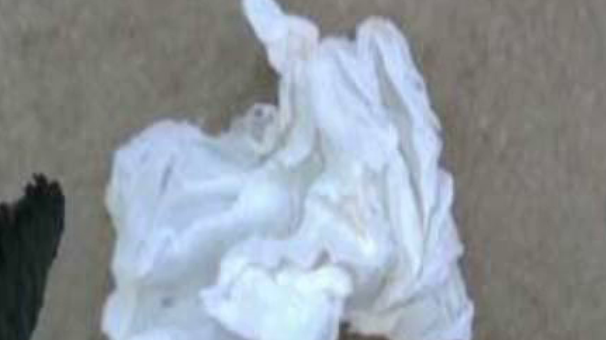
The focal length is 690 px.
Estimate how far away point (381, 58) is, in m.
0.22
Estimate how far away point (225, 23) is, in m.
0.25
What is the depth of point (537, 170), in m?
0.23
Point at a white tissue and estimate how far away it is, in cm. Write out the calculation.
Position in the image: (300, 222)
Edge pixels: (105, 305), (436, 119)
Apparent size = √((436 − 105)² + (305 − 119)²) = 380 px
Real size ≈ 11.3 cm
Distance from the camera = focal length × real size / apparent size = 690 × 11.3 / 380 = 20.5 cm
